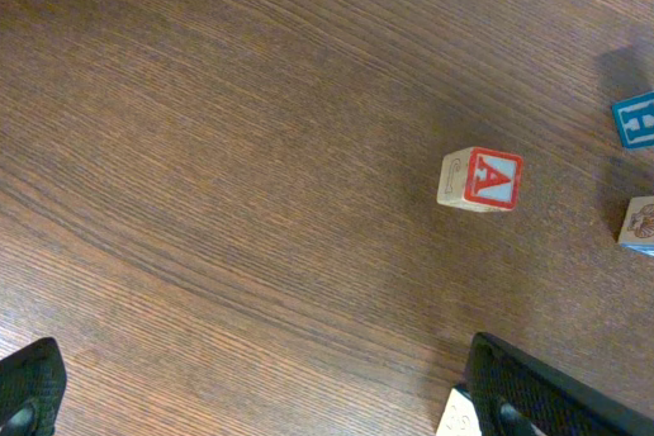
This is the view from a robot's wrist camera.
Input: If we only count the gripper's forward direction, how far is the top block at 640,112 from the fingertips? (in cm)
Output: 17.3
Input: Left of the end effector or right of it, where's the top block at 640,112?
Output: right
